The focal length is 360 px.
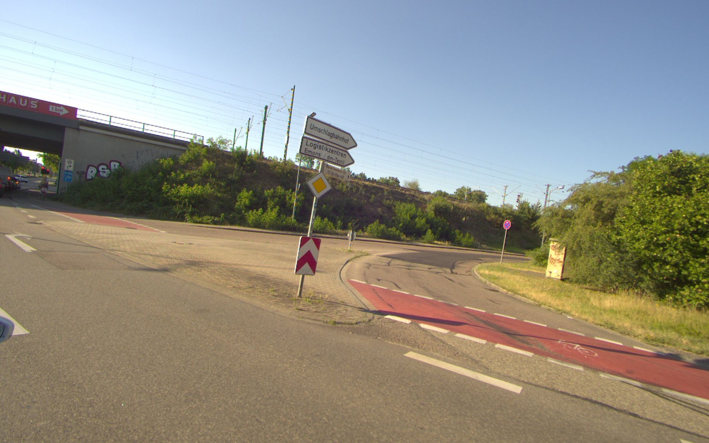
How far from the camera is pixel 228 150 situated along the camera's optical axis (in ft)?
119

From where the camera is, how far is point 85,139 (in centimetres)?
3184

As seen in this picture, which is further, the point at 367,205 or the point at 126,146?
the point at 367,205

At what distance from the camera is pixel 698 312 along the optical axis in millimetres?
11406

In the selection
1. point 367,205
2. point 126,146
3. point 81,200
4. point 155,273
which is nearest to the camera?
point 155,273

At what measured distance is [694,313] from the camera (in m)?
10.7

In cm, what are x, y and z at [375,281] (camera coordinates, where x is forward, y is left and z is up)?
(1157, -61, -154)

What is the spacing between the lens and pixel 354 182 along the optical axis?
44181mm

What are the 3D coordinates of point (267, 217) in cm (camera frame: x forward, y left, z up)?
(2746, 670, 101)

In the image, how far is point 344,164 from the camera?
25.6 ft

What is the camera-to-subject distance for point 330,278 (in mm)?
10727

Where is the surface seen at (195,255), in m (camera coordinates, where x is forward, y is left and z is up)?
(11.29, 4.97, -0.72)

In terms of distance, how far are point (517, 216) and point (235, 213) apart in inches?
1650

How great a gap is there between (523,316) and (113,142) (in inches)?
1439

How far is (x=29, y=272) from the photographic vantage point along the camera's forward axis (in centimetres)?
649

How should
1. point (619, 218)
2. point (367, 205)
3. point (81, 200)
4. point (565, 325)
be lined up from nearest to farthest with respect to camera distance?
point (565, 325)
point (619, 218)
point (81, 200)
point (367, 205)

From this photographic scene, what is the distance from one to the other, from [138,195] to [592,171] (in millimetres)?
29283

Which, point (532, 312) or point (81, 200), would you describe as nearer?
point (532, 312)

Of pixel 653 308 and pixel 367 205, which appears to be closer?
pixel 653 308

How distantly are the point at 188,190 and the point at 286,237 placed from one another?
9414 millimetres

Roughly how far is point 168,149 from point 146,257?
29362 millimetres

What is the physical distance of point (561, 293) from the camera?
46.9 feet

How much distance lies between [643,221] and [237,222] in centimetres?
2383
